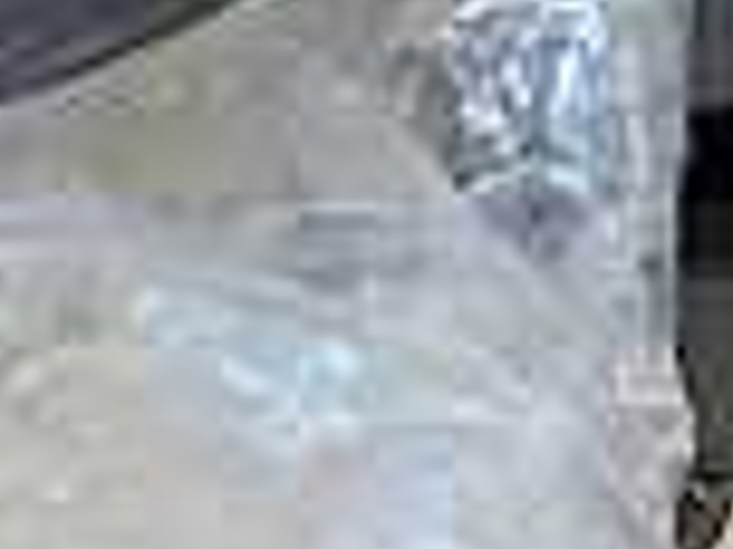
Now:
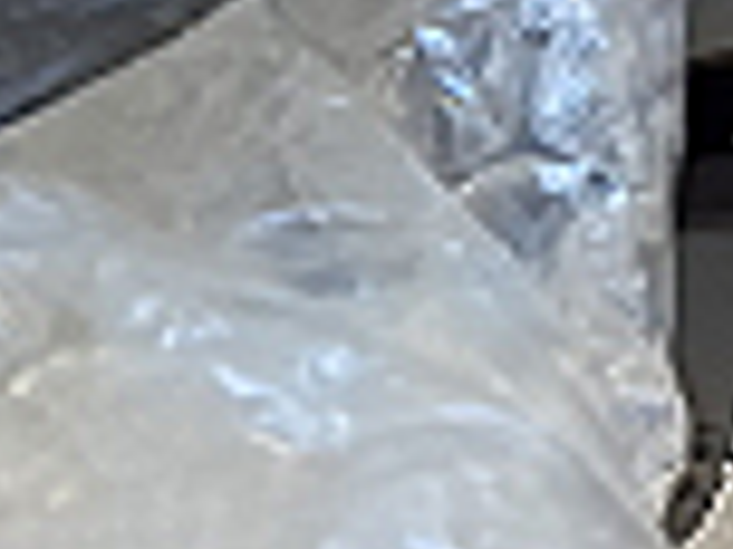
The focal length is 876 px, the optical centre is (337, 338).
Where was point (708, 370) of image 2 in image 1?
[718, 394]
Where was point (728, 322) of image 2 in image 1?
out of view
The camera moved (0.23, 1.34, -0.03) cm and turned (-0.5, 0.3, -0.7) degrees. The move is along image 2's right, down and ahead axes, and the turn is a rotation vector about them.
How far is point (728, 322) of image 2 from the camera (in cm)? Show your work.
In image 1: out of view, so can't triangulate
Estimated depth ≈ 53.5 cm
